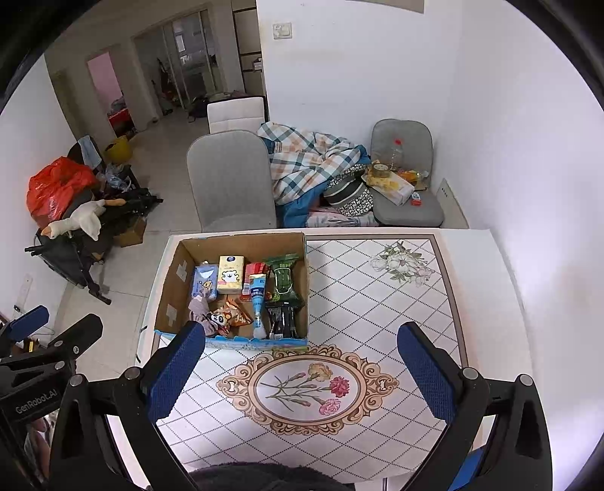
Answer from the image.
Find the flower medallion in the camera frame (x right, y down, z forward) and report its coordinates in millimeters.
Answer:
(15, 282, 438)
